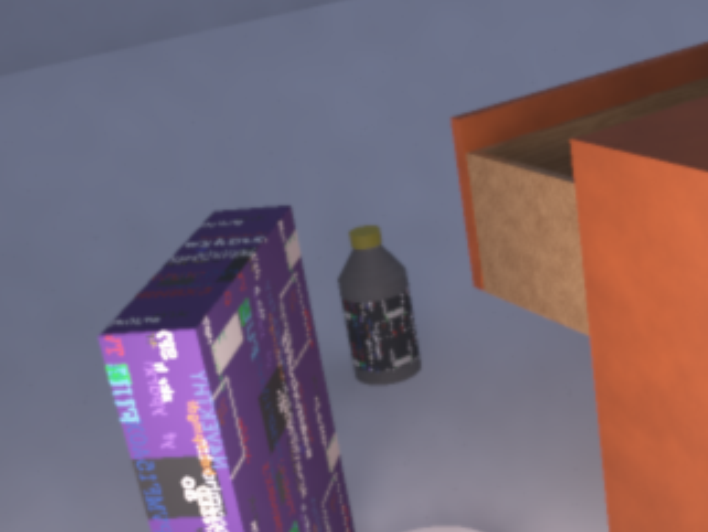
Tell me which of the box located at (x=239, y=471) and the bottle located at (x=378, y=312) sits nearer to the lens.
the box
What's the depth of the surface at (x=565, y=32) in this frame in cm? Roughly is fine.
269 centimeters
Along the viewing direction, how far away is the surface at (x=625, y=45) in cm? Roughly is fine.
249 centimeters
